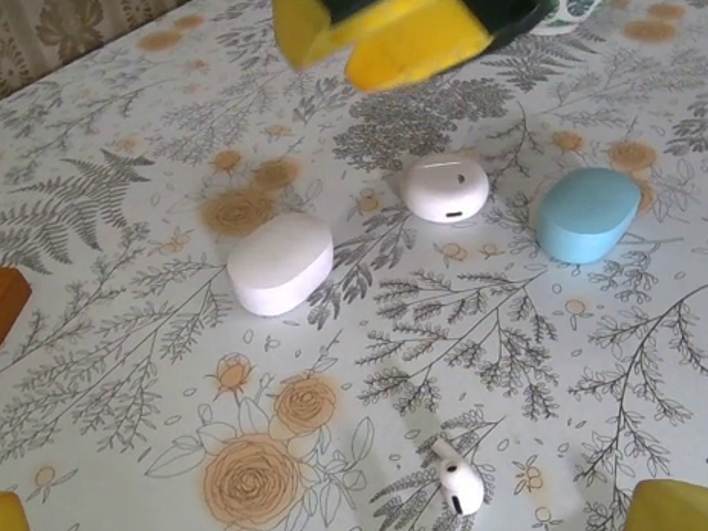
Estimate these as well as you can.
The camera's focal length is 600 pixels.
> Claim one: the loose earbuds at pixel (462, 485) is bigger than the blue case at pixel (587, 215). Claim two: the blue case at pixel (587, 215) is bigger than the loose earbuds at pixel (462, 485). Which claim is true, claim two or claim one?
claim two
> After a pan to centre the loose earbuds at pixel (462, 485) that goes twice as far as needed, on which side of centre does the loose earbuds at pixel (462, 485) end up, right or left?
left
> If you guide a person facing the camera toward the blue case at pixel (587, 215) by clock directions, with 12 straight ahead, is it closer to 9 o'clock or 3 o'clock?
9 o'clock
